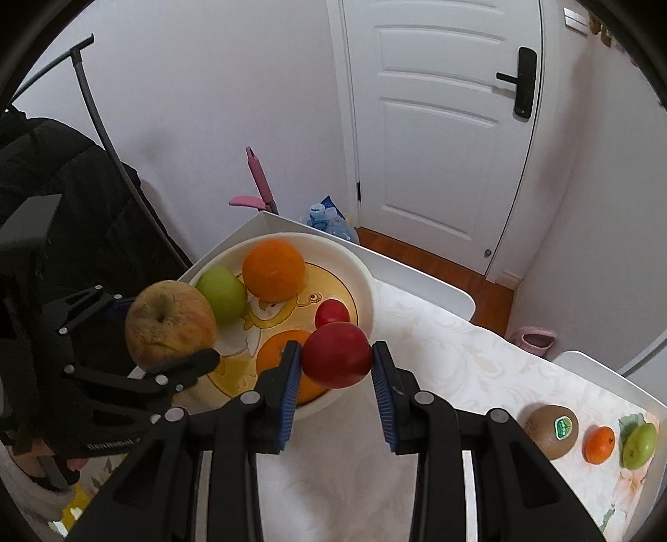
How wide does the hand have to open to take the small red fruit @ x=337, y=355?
About 3.1 centimeters.
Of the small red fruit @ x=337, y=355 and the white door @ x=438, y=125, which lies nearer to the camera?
The small red fruit, by the look of it.
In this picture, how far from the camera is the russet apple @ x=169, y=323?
It's 13.6 centimeters away.
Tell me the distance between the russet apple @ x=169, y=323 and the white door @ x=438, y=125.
Best guess: 104.9 centimeters.
